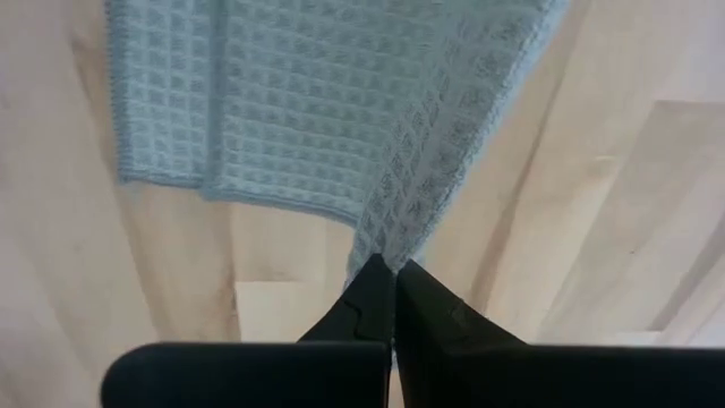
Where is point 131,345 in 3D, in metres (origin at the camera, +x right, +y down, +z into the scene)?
(-0.124, 0.075, 0.196)

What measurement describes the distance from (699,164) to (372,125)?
167mm

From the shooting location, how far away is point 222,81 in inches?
5.24

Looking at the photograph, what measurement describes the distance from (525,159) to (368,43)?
8.8cm

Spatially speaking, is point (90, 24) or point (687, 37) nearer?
point (90, 24)

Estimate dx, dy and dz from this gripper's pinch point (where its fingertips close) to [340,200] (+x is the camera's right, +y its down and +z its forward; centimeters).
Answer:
(-2.0, -2.1, 5.5)

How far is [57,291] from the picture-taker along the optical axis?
172mm

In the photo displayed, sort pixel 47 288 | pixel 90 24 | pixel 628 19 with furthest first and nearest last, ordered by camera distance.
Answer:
pixel 47 288 → pixel 628 19 → pixel 90 24

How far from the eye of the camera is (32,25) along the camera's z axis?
0.12m

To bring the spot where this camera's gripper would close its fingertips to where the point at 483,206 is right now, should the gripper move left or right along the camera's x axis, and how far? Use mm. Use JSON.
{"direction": "right", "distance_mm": 48}

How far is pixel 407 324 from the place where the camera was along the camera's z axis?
0.261 ft

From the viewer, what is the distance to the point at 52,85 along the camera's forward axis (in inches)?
4.98

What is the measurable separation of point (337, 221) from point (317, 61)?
0.07 m

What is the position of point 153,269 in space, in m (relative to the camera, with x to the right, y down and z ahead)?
(-0.098, 0.030, 0.172)

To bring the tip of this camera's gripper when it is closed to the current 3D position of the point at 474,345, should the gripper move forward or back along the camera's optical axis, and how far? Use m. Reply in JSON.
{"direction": "back", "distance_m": 0.052}

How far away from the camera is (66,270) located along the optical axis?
6.56 inches

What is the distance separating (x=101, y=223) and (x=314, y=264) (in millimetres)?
95

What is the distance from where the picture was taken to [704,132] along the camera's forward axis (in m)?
0.17

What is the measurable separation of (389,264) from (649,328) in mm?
251

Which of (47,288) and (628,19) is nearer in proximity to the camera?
(628,19)

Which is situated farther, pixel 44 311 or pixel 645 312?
pixel 645 312

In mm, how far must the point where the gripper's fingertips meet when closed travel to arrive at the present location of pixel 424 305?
37

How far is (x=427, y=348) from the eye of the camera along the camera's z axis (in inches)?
2.63

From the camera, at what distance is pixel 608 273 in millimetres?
213

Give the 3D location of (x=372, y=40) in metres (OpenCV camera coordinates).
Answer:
(0.004, -0.059, 0.131)

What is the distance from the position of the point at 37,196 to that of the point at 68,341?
0.291 ft

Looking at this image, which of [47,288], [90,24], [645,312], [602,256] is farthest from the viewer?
[645,312]
